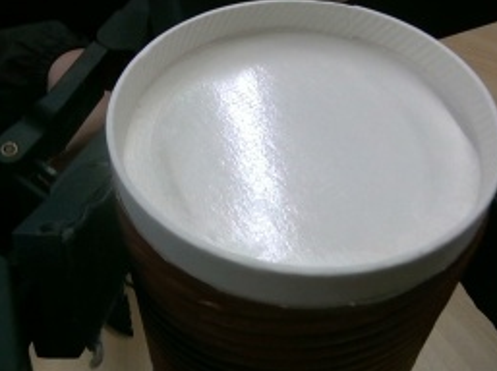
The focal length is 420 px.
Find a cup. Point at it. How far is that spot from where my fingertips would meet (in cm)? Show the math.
Where the fingertips would meet: at (283, 178), depth ≈ 11.2 cm
Cup: at (306, 134), depth ≈ 7.4 cm
Forward = object depth − fingertip depth = 7.4 − 11.2 = -3.8 cm
Right of the fingertips ≈ 0.1 cm
Down from the fingertips ≈ -1.0 cm
Total distance = √(forward² + right² + down²) = √((-3.8)² + 0.1² + (-1.0)²) = 3.9 cm
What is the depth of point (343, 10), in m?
0.086
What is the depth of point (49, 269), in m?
0.066
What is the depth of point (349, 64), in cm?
8.4
